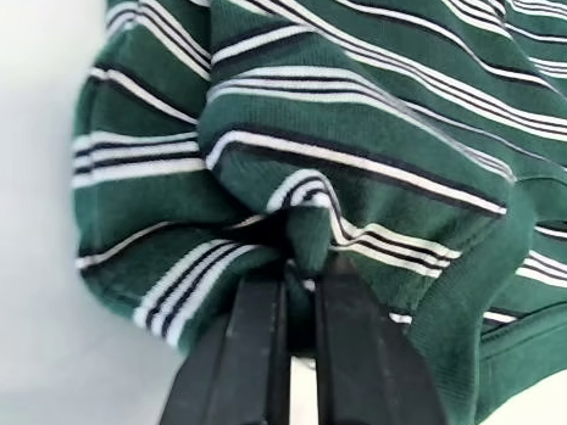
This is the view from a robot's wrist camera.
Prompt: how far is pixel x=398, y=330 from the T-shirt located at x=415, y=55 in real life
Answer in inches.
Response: 5.1 inches.

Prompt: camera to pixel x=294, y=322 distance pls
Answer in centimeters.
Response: 7.8 centimeters.

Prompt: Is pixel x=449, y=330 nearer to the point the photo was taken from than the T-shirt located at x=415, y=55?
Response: Yes.

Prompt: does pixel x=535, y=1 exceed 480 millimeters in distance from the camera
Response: No.

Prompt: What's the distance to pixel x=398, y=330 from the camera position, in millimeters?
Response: 65 millimeters.

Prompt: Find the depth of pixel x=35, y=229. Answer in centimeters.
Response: 11.4 centimeters.

